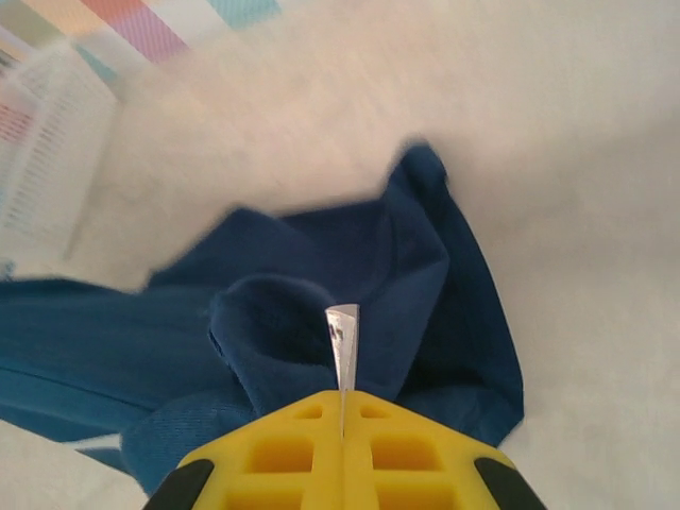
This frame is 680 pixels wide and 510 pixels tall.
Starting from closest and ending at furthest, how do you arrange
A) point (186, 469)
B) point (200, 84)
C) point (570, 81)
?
point (186, 469) < point (570, 81) < point (200, 84)

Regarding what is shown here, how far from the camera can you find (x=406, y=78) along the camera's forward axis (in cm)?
39.6

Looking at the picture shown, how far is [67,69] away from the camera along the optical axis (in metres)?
0.570

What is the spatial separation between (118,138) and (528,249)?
612 mm

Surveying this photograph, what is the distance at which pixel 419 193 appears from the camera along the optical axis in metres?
0.326

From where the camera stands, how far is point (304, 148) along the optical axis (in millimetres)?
432

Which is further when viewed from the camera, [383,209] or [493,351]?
[383,209]

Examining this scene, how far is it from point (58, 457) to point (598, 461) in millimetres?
521

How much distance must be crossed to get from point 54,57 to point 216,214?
1.396 ft

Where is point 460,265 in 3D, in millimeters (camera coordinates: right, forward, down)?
(88, 293, 6)

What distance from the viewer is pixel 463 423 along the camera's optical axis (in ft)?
0.798

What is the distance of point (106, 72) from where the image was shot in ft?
2.341

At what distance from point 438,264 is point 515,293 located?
0.187ft

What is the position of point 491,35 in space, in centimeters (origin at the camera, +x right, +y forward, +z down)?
(13.8, 36.4, -19.4)

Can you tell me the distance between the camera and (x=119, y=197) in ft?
1.910

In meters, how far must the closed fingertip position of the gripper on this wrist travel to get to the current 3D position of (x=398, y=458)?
0.023

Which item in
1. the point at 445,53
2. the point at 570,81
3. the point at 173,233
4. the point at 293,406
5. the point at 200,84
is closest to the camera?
the point at 293,406

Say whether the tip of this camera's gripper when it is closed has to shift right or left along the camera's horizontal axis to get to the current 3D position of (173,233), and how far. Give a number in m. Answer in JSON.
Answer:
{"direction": "left", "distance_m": 0.193}

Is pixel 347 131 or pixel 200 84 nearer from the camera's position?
pixel 347 131

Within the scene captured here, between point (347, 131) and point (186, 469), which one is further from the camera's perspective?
point (347, 131)

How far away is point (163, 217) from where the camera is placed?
514mm

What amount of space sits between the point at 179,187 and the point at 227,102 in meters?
0.124

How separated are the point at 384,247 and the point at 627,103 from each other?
0.198m

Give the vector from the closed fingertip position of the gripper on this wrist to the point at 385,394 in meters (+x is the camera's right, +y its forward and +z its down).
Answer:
(0.026, 0.138, 0.041)

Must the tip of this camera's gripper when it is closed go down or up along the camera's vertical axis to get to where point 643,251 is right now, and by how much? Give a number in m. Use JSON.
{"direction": "up", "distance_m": 0.038}

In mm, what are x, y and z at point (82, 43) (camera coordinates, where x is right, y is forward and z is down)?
(-400, 655, -338)

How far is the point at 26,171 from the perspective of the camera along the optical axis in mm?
520
